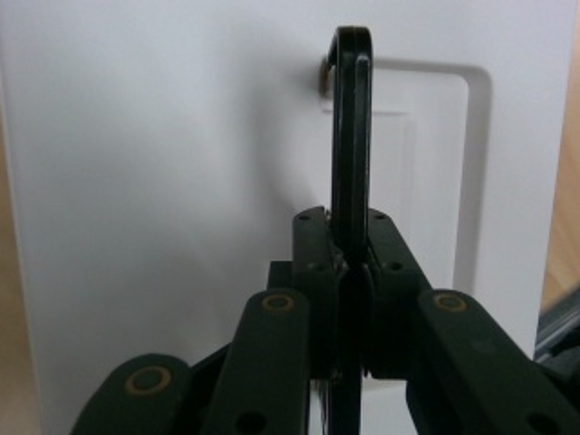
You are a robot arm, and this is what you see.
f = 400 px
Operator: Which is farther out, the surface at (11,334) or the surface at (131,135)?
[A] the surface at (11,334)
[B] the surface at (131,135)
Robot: A
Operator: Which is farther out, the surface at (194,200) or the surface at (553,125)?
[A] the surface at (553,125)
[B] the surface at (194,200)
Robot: A
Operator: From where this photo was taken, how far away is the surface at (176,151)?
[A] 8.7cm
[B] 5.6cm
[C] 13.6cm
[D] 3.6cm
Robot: C
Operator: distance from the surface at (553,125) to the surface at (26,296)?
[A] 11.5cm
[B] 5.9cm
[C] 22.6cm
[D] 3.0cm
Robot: C
